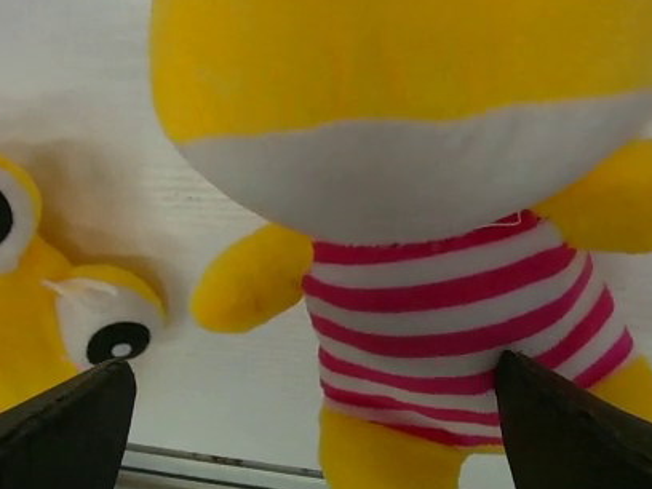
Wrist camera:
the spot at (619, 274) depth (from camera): 197 mm
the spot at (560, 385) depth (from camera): 115 mm
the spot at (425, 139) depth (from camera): 113 mm
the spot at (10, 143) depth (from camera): 239 mm
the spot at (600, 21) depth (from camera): 108 mm
